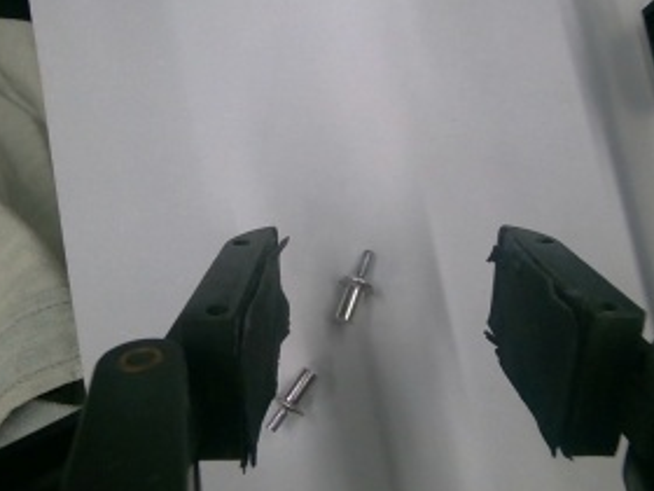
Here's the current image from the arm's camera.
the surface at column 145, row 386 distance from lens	0.061m.
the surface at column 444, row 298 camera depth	0.128m.
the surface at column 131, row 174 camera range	0.135m.
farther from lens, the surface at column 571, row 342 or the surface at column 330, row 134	The surface at column 330, row 134.
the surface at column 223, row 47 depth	0.134m.
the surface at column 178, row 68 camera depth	0.135m.
